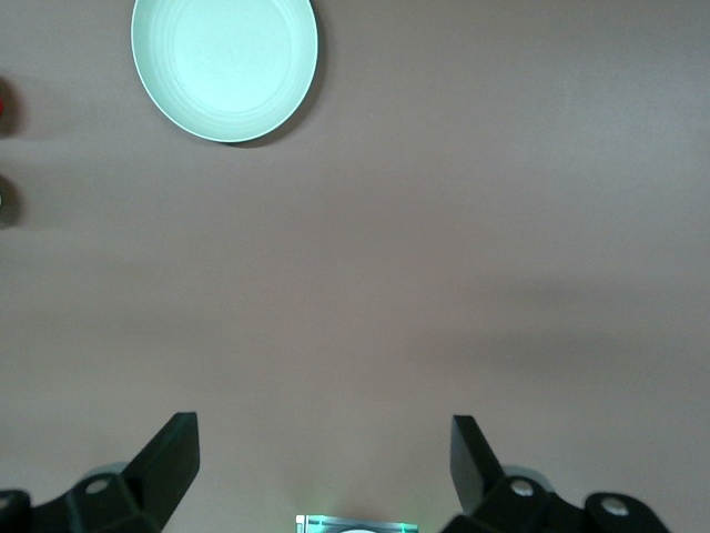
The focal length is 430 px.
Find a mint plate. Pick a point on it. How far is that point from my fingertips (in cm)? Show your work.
Where the fingertips would meet: at (329, 424), depth ≈ 16.4 cm
Mint plate: at (223, 63), depth ≈ 53.6 cm
Ahead = object depth − fingertip depth = 53.6 − 16.4 = 37.2 cm
Right of the fingertips ≈ -15.8 cm
Down from the fingertips ≈ -31.6 cm
Distance = √(ahead² + right² + down²) = √(37.2² + (-15.8)² + (-31.6)²) = 51.3 cm
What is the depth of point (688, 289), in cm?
56.4
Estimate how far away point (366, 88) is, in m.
0.536
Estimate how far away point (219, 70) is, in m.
0.537
